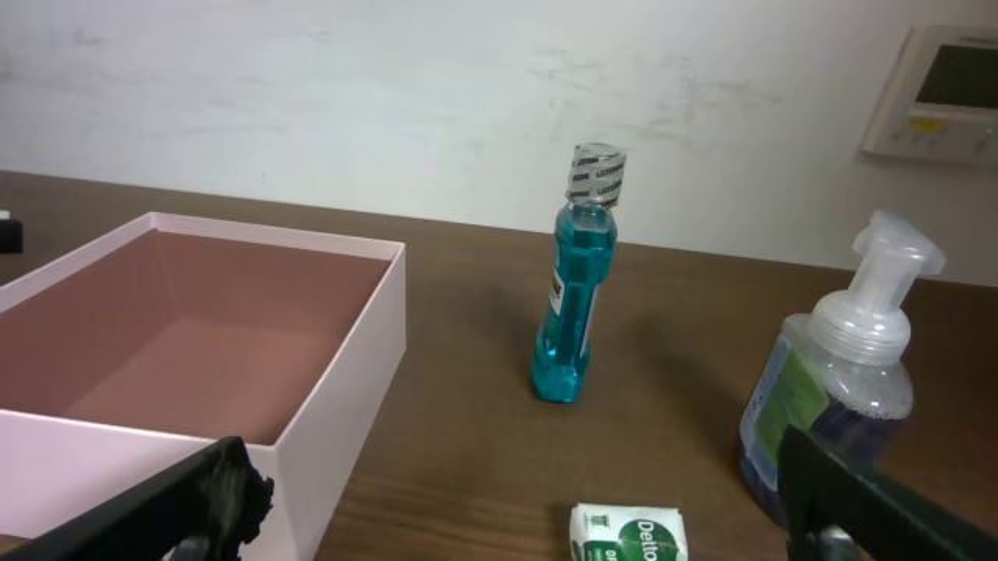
Operator: If the image is covered over from the top downward, is the blue bottle at [583, 225] hidden before the soap bar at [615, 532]?
Robot: yes
Operator: If this image is rotated 90 degrees clockwise, would the soap bar end up above or below the gripper?
Robot: below
